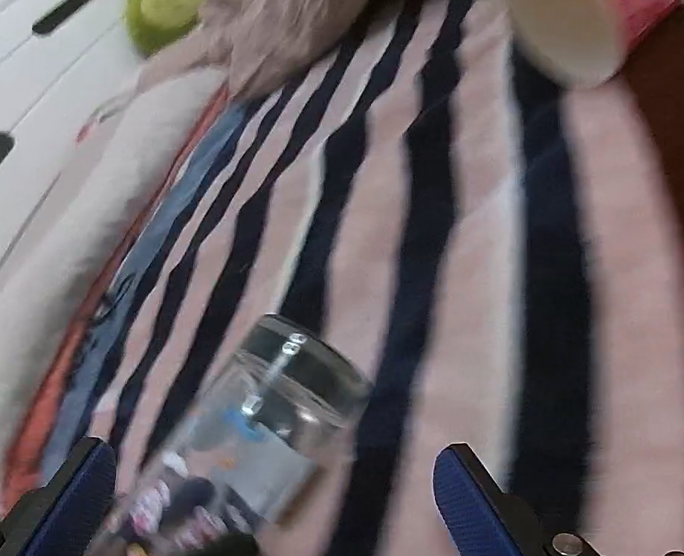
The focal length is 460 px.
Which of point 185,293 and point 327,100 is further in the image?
point 327,100

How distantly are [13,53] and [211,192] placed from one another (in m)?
0.795

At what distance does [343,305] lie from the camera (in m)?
0.226

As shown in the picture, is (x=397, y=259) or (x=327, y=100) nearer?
(x=397, y=259)

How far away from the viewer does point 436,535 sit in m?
0.131

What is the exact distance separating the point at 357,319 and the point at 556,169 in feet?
0.385

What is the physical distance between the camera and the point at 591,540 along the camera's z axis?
0.100 metres

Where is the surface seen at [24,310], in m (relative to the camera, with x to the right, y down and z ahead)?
(-0.302, 0.025, 0.362)

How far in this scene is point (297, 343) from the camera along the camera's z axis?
0.164 m

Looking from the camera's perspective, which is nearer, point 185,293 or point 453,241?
point 453,241

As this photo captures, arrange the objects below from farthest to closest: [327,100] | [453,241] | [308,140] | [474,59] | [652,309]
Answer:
[327,100] > [308,140] > [474,59] > [453,241] > [652,309]

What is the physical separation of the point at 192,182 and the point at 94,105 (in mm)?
615

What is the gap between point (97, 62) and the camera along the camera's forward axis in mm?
887

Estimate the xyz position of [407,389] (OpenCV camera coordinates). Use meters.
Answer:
(0.026, 0.043, 0.176)

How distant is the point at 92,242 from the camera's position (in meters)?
0.424

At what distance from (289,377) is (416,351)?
2.19 inches

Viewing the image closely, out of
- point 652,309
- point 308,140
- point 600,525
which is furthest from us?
point 308,140

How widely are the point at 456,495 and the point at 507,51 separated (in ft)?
0.897

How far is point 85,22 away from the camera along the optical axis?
2.885 feet

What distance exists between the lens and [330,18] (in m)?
0.442

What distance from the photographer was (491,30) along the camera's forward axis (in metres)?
0.297

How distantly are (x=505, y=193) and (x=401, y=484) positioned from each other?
135 mm

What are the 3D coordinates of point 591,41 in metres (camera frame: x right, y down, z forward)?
(0.124, -0.114, 0.175)
